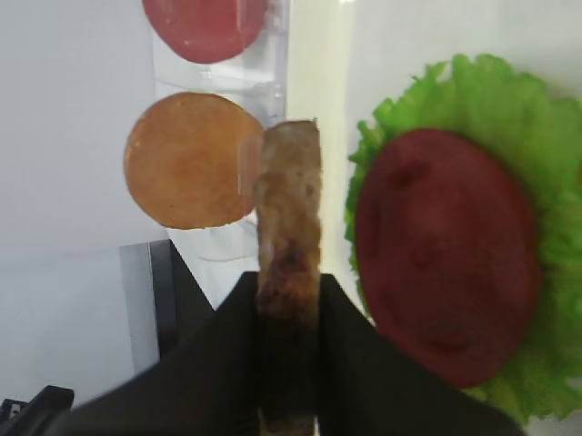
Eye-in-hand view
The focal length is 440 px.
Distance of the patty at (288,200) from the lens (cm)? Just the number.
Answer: 9.5
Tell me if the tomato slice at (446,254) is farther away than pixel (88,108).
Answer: Nope
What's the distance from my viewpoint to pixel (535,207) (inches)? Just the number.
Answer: 4.6
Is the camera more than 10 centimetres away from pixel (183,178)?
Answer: Yep
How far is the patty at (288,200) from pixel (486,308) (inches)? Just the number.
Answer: 2.7
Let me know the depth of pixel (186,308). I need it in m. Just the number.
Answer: 0.728
